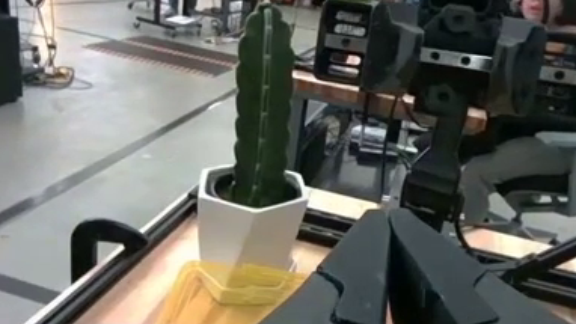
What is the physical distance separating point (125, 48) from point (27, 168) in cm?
284.2

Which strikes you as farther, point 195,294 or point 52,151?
point 52,151

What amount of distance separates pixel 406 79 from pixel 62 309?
459 mm

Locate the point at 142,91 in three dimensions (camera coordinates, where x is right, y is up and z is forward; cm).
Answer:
(-115.0, 57.3, 407.9)

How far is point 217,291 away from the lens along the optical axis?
62.0 cm

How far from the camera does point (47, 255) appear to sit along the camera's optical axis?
6.771 feet

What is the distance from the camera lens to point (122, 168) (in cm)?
282.9

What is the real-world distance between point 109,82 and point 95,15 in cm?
213.3

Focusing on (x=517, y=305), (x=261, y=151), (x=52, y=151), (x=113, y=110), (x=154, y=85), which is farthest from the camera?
(x=154, y=85)

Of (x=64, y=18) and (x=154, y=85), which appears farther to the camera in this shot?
(x=64, y=18)

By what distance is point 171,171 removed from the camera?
287.1 centimetres

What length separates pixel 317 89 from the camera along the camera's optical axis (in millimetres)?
1728

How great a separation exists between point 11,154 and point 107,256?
2525mm

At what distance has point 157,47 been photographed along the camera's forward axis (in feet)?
17.818

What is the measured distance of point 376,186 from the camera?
8.881ft

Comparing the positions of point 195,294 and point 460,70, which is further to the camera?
point 195,294

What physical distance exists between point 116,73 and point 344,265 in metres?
4.698

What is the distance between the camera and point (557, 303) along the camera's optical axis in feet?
2.203

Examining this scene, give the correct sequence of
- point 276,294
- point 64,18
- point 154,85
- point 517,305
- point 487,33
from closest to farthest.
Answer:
point 517,305, point 487,33, point 276,294, point 154,85, point 64,18

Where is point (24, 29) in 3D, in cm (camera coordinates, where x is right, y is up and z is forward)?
(-205.1, 105.0, 408.1)

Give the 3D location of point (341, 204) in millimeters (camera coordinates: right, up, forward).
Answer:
(98, -75, 877)

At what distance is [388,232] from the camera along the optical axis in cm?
9.0

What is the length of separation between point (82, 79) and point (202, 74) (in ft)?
3.429
